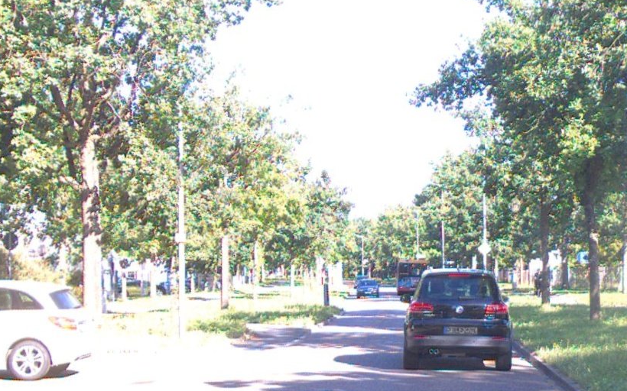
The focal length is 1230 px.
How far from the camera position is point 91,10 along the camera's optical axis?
84.8 ft

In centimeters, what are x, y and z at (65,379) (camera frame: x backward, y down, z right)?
(-2090, 291, -405)

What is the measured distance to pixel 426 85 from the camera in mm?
33723

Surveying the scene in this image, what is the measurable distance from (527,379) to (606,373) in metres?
2.35

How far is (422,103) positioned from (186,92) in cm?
666

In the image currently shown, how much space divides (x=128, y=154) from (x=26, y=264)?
75.0 ft

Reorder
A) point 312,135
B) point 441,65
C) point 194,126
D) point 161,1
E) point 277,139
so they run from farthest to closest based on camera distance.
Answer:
point 312,135
point 277,139
point 441,65
point 194,126
point 161,1

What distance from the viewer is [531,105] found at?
35.4 meters

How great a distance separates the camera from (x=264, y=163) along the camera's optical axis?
50.0m

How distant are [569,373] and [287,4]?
12.7 metres

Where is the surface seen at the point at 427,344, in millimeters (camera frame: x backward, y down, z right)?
(-19648, 2269, 1806)

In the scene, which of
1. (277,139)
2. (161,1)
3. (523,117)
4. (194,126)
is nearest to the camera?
(161,1)

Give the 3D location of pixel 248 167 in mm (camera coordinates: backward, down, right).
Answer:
(-48614, -1006, -2465)

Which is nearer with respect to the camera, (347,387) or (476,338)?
(347,387)

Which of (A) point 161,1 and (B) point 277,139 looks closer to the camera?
(A) point 161,1

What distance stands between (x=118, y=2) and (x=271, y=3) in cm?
369

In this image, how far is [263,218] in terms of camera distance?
57.4 meters

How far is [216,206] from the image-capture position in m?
39.9

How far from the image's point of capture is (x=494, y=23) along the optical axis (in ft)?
103

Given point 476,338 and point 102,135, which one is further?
point 102,135

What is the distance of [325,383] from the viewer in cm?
1790

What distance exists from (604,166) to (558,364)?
14.6 metres

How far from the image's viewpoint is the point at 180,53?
30153 millimetres
